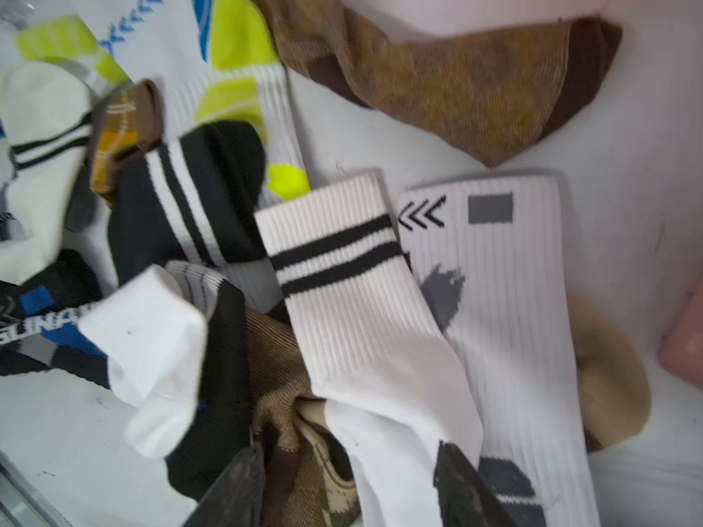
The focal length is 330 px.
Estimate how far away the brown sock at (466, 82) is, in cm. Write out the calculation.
Actual size ≈ 16.1 cm
Edge pixels: (282, 59), (593, 98)
Apparent size = sqrt((593 - 282)^2 + (98 - 59)^2) = 313 px
Depth = focal length * actual size / apparent size = 330 * 16.1 / 313 = 17.0 cm
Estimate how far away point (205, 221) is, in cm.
19.6
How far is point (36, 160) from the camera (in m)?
0.242
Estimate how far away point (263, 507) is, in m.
0.171
